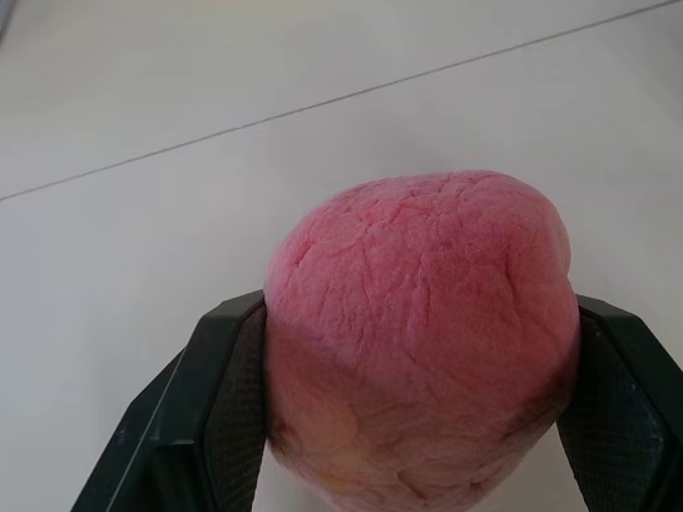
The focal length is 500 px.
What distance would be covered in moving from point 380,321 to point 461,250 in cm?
1.6

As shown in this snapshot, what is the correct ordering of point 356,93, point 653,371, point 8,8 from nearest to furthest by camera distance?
point 653,371 → point 356,93 → point 8,8

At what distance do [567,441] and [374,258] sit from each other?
0.147 ft

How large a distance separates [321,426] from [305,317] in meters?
0.017

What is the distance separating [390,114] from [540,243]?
14.2cm

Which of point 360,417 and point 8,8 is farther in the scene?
point 8,8

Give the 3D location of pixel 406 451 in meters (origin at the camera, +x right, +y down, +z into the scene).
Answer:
(0.010, 0.029, 0.072)

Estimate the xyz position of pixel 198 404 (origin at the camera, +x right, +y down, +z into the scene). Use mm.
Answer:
(-18, 19, 64)

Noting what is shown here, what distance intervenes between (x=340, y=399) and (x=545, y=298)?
34mm

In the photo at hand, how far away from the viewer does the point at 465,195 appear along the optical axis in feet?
0.267

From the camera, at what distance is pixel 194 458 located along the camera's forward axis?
60mm

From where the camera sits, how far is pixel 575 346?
75 millimetres

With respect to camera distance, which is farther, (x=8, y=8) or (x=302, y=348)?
(x=8, y=8)

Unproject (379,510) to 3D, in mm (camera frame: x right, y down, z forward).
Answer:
(6, 41, 78)

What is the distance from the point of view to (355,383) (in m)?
0.072

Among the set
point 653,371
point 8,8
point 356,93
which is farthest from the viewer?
point 8,8

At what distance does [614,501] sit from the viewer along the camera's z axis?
0.217ft

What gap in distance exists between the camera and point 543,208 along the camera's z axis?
8.2cm

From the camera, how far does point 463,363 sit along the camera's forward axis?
0.225 feet

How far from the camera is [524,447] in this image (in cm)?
7.4

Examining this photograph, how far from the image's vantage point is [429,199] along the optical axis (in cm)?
8.2

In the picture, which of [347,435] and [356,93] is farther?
[356,93]

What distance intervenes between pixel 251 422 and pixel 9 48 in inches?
13.27
